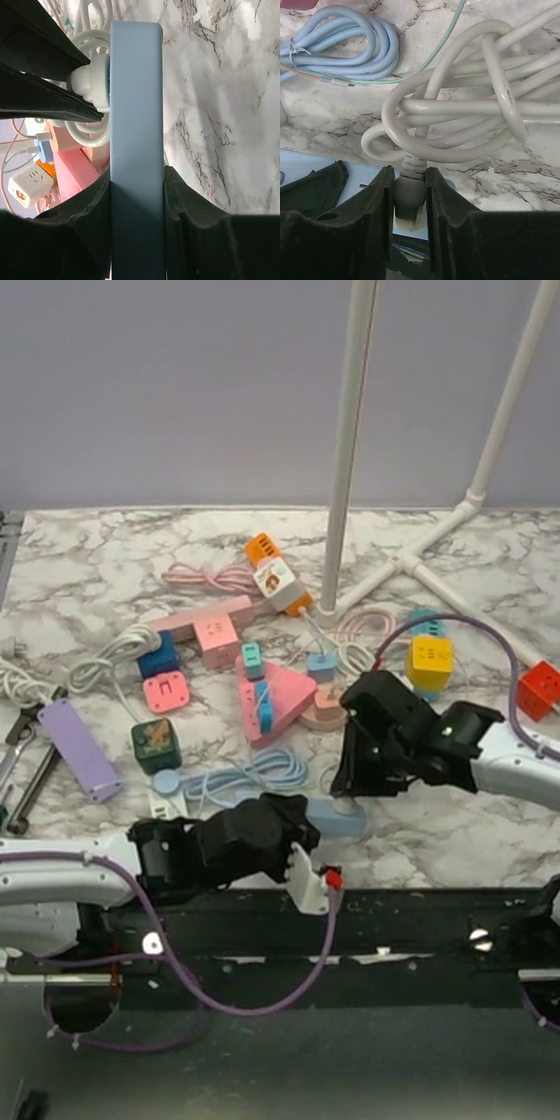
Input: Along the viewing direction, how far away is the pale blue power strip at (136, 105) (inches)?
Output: approx. 4.5 inches
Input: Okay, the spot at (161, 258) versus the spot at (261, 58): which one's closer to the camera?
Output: the spot at (161, 258)
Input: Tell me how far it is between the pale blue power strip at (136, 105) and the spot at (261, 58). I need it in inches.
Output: approx. 3.8 inches
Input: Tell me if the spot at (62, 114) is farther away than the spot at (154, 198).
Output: yes
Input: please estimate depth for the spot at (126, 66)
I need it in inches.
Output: approx. 4.5 inches
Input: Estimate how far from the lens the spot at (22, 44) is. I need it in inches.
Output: approx. 5.1 inches
